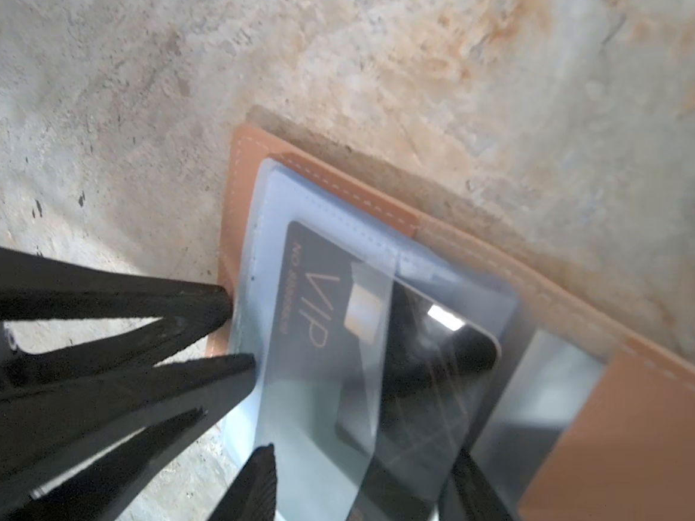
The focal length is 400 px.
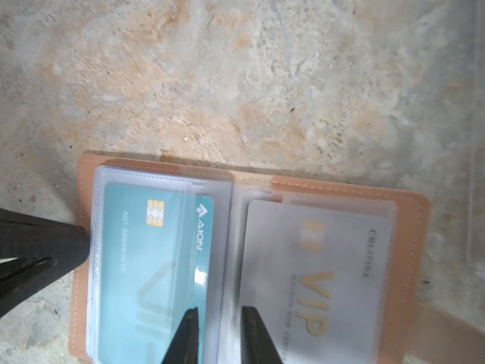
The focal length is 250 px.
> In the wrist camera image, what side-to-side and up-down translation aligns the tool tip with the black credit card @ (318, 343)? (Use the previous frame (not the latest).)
1.2cm left and 1.0cm up, then it's aligned.
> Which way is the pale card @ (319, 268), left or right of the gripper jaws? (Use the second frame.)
Looks like right.
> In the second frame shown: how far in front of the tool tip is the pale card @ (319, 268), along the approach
Approx. 2.2cm.
